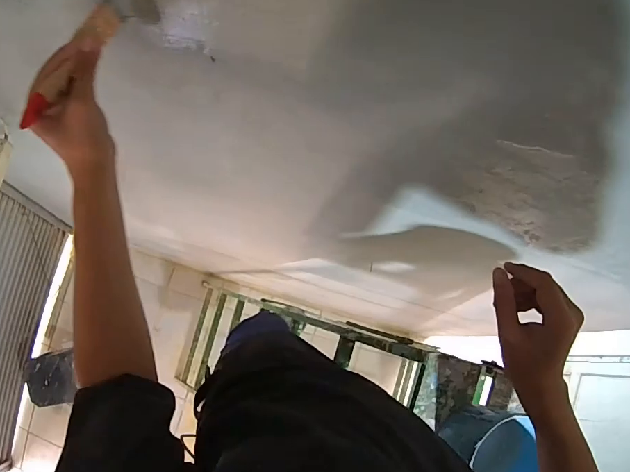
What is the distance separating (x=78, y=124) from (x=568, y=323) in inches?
19.04

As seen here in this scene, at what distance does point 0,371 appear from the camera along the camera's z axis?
1.745 meters

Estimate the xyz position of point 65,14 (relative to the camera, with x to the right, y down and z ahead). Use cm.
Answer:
(-24.8, -23.0, 34.0)

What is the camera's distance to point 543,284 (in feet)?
1.165

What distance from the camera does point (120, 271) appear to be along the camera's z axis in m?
0.389

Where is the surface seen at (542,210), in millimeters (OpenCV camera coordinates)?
(330, -36, 555)

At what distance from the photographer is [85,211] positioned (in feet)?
1.174

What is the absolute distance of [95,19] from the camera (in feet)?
1.055

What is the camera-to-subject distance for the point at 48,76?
1.021ft

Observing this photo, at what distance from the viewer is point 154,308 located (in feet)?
7.433

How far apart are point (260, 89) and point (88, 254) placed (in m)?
0.255

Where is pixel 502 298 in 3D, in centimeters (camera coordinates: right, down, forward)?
(17.8, 5.8, 37.3)

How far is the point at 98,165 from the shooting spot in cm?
35.7

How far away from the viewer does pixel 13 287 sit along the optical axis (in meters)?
1.753
